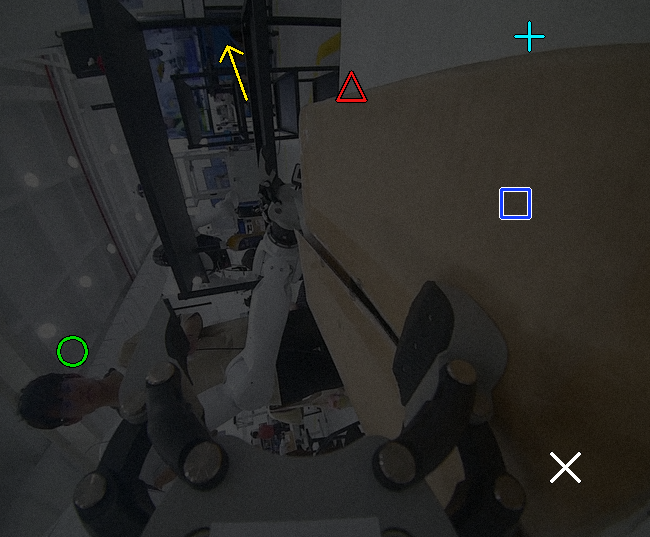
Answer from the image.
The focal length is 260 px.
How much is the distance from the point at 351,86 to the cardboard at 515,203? 54.5 centimetres
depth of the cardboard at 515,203 6.5 centimetres
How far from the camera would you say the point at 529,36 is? 18.7 centimetres
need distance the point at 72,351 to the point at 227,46 473.1 centimetres
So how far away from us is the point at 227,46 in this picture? 273.8 centimetres
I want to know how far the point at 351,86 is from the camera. 49.5 centimetres
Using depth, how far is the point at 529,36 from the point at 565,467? 27.9 centimetres
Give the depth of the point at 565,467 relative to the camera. 6.4 centimetres
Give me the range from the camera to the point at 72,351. 366.7 centimetres
